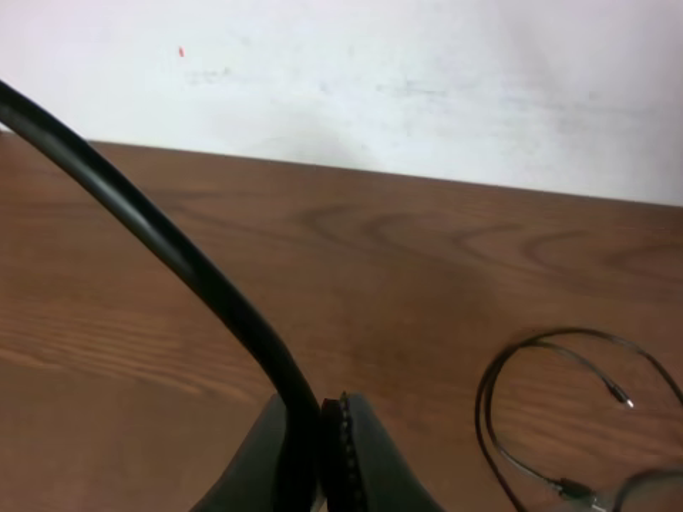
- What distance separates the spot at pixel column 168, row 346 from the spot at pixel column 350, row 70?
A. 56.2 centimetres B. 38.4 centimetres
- B
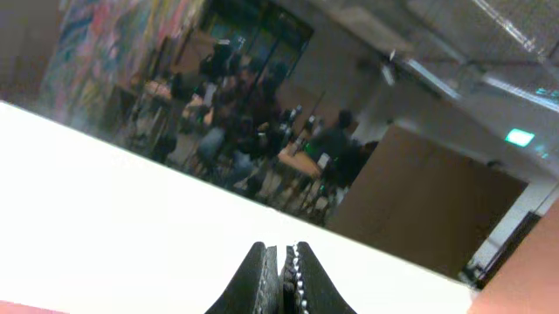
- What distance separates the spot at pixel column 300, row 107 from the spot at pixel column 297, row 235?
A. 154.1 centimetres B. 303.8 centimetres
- A
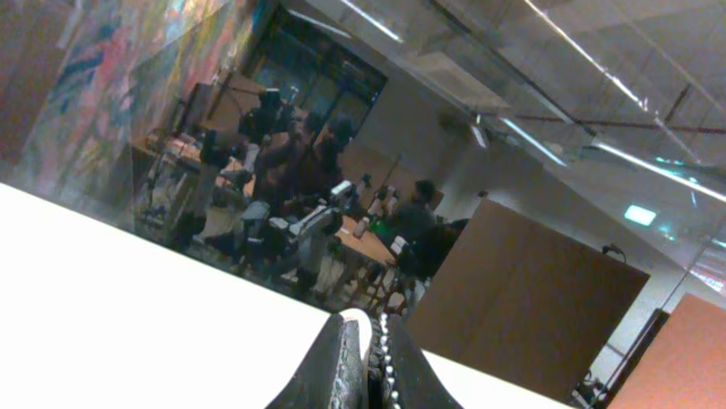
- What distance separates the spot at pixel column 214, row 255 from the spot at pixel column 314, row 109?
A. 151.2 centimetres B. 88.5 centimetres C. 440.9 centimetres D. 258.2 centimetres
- B
